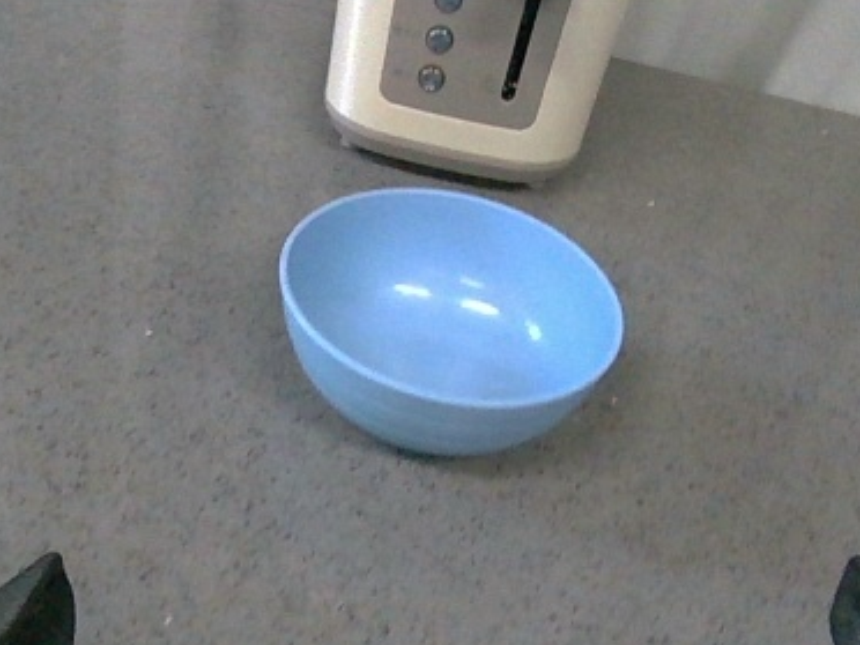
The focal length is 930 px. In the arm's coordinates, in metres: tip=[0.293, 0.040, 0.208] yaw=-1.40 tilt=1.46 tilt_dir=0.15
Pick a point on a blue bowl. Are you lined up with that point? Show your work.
Blue bowl: pixel (454, 324)
Where the gripper would land if it went straight down: below the image
Error right in the image ≈ 0.064 m
Error up in the image ≈ 0.292 m
Image right, in the arm's axes = (cos(yaw), sin(yaw)) = (cos(-1.40), sin(-1.40)) = (0.170, -0.985)
Image up, in the arm's axes = (-sin(yaw), cos(yaw)) = (0.985, 0.170)
Move = error right * image right + error up * image up = 0.064 * (0.170, -0.985) + 0.292 * (0.985, 0.170) = (0.298, -0.013) m
Target = tip + move = (0.293, 0.040) + (0.298, -0.013) = (0.591, 0.027) m
Length of the move = sqrt(0.298^2 + (-0.013)^2) = 0.298 m
Lined up (within 0.02 m)? 0.298 >= 0.02, so no
